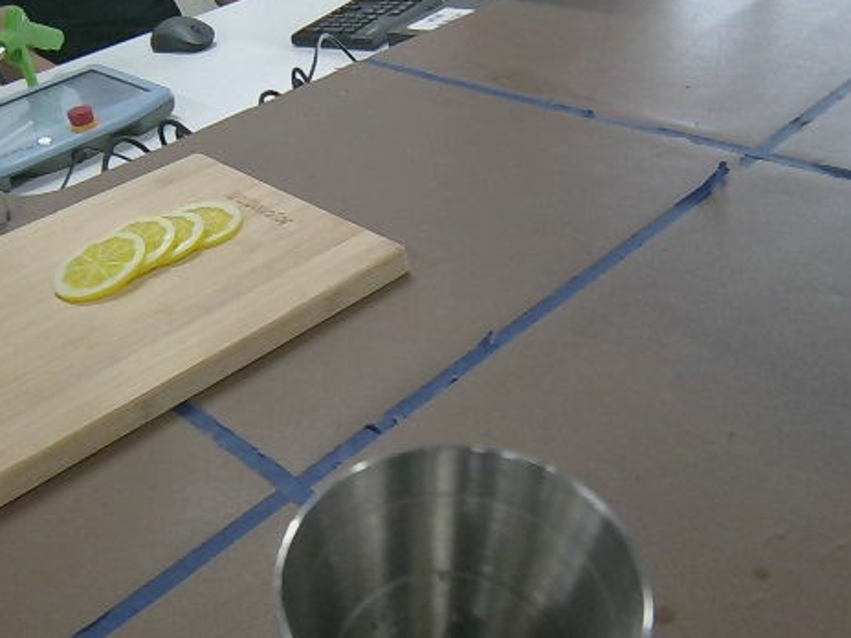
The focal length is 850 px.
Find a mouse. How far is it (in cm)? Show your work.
Pixel: (180, 33)
Endpoints: (151, 33), (213, 33)
Size in the image = 213 - 151 = 62 px
Physical size ≈ 9.5 cm
Distance from the camera = focal length · physical size / size in the image = 850 · 9.5 / 62 = 130.2 cm
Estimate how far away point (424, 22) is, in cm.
100.1
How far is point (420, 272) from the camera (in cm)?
50.4
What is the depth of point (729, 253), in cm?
47.5
